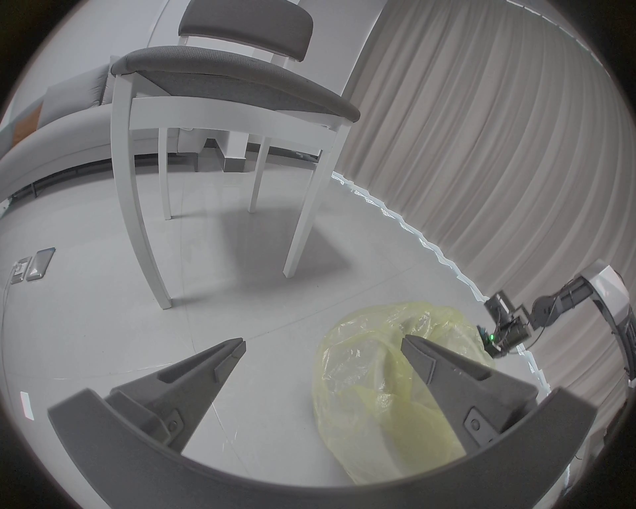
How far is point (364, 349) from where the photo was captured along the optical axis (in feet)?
0.47

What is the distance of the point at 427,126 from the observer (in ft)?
3.39

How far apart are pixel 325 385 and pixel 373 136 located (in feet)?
6.17

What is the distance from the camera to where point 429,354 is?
61 mm

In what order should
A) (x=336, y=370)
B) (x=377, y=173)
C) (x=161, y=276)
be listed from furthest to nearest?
(x=377, y=173) → (x=161, y=276) → (x=336, y=370)

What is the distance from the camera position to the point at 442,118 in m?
0.91

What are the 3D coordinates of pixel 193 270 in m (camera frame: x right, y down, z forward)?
(-0.334, 0.041, 0.396)

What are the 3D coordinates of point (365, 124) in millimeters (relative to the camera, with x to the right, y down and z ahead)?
(467, -1303, 1418)

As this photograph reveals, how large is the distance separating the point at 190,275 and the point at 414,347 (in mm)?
493

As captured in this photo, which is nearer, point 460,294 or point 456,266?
point 460,294

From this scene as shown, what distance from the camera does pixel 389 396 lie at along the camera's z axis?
110 mm

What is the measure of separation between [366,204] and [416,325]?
1314 millimetres

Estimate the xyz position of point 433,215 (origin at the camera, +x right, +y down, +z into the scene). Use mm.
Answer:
(899, -316, 1179)

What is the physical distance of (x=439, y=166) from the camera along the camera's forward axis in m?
1.03

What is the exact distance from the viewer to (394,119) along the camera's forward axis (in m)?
1.21

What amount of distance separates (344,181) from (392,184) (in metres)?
0.53

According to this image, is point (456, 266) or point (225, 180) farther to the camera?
point (456, 266)

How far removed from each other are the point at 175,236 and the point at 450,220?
1569 mm

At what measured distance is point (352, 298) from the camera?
530 mm

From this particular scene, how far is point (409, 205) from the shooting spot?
4.256ft

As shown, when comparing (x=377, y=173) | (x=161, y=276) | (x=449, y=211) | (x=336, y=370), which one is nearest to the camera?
(x=336, y=370)

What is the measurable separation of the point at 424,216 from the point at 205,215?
56.72 inches

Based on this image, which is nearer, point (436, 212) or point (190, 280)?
point (190, 280)
